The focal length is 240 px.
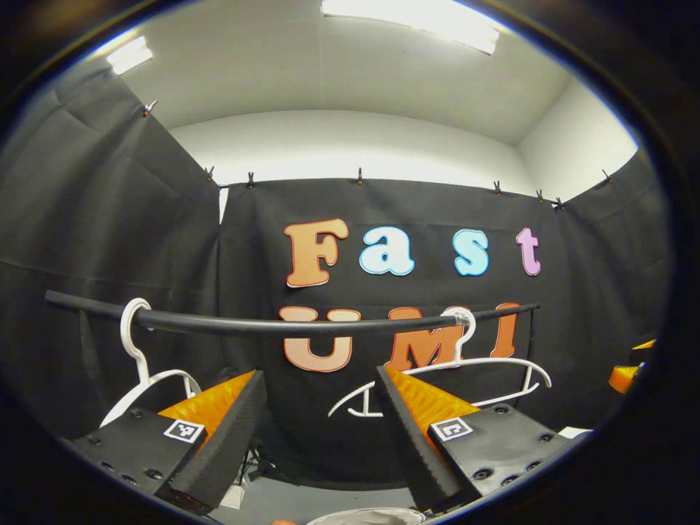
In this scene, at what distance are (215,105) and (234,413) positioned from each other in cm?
275.2

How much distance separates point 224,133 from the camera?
5.523 ft

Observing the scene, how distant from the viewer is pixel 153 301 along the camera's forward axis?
1.633 ft

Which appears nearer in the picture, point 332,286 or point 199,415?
point 199,415

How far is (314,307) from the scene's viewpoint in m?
0.876

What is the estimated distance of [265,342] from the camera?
34.76 inches

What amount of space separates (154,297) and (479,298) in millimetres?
1202

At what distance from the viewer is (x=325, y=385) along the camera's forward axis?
84.2 centimetres

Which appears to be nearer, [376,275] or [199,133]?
[376,275]

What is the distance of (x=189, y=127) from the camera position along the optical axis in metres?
1.661

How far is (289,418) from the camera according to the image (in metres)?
0.810

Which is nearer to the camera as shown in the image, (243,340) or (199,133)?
(243,340)

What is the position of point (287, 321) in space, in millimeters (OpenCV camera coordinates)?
(-57, 63, 205)

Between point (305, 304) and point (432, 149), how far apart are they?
1.718 m

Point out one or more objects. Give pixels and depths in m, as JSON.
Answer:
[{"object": "rail", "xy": [291, 325], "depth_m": 0.200}]

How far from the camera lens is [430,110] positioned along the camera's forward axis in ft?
5.646

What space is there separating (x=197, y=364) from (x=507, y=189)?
178.6 centimetres

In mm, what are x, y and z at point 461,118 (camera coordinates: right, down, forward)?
(1209, -1637, 1732)
